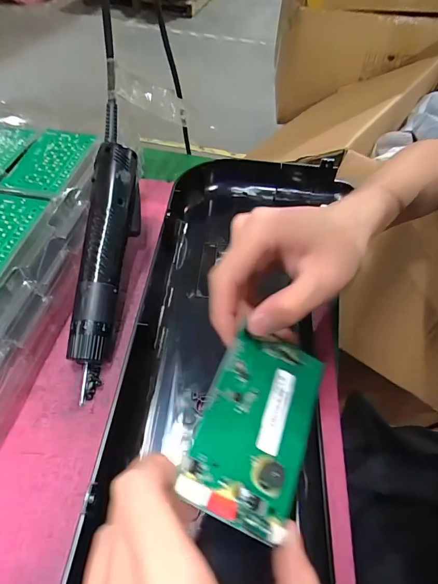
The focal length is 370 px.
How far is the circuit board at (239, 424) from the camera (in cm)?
20.6
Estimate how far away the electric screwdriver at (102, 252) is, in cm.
31.8
